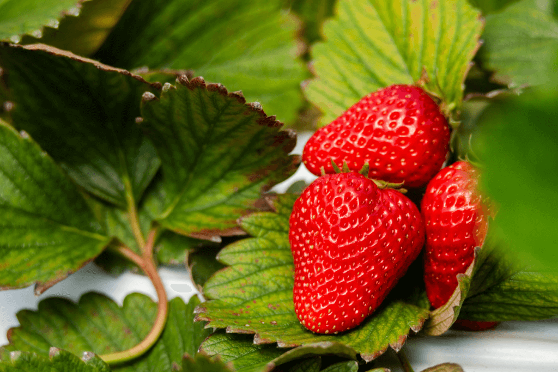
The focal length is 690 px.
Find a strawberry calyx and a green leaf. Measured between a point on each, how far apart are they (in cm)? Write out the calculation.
Strawberry calyx: pixel (365, 174), depth ~ 16.1 cm
Green leaf: pixel (273, 294), depth ~ 16.9 cm
Gap across the image ~ 3.7 cm
Depth gap = 16.9 - 16.1 = 0.8 cm
Distance = sqrt(gap across the image**2 + depth gap**2) = sqrt(3.7**2 + 0.8**2) = 3.8 cm
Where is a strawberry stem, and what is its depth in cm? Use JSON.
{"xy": [161, 295], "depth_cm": 18.9}
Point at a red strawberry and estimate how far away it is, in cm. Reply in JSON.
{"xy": [349, 249], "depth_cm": 15.5}
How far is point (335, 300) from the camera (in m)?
0.156
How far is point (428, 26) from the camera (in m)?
0.192
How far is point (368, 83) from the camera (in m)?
0.200
